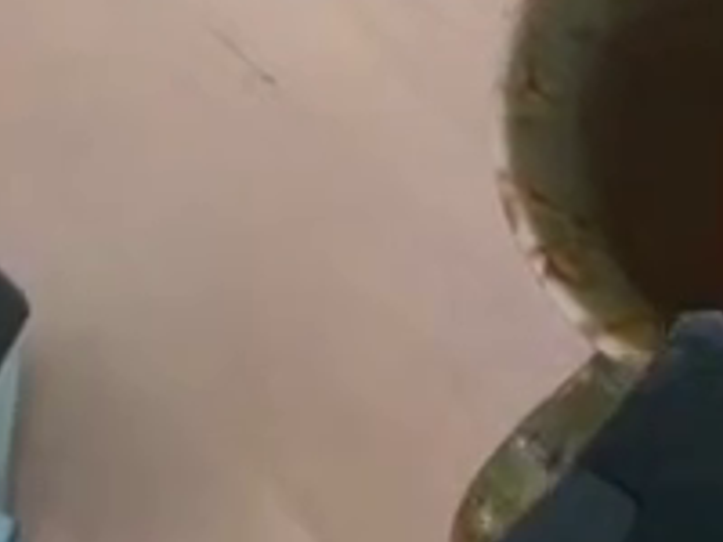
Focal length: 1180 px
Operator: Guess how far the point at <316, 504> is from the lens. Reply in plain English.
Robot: It's 292 mm away.
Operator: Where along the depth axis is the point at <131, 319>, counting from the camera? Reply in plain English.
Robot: The depth is 330 mm.
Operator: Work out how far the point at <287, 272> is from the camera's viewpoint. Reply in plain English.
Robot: Looks like 312 mm.
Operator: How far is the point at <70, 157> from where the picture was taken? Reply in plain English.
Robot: 354 mm or so.
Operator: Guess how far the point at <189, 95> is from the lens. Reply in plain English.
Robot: The point at <189, 95> sits about 341 mm away.
